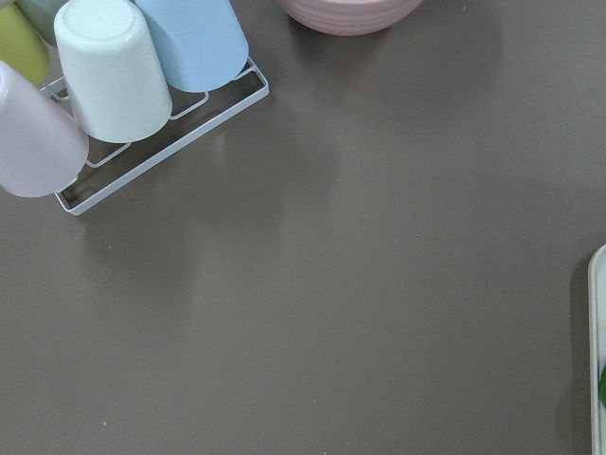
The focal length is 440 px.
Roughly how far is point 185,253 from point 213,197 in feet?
0.19

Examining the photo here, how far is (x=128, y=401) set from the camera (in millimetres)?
378

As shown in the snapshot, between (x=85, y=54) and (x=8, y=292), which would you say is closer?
(x=85, y=54)

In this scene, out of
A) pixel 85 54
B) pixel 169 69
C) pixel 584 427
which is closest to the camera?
pixel 85 54

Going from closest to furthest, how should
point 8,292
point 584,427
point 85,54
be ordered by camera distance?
1. point 85,54
2. point 584,427
3. point 8,292

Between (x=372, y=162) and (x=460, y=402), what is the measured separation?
0.746 feet

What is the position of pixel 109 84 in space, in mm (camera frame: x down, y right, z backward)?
(-99, -132, -299)

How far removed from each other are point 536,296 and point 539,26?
0.28m

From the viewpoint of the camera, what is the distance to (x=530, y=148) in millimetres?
426

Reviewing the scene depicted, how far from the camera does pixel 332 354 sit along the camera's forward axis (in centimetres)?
38.4

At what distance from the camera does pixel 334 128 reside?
0.43 meters

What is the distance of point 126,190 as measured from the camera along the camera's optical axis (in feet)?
1.39

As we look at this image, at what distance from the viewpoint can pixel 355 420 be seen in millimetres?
371

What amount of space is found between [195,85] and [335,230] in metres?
0.17

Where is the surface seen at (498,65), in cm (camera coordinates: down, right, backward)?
(-16.7, 19.8, -44.7)

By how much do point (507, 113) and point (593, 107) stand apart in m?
0.09

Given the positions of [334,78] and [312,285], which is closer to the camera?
[312,285]

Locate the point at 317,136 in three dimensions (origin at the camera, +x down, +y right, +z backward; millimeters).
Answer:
(-91, 14, -433)

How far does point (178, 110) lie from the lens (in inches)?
17.26

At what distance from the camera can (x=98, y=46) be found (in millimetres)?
279

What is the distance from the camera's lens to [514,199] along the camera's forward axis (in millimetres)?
414

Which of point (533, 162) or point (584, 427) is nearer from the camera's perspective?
point (584, 427)

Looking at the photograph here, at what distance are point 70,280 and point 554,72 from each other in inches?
20.18
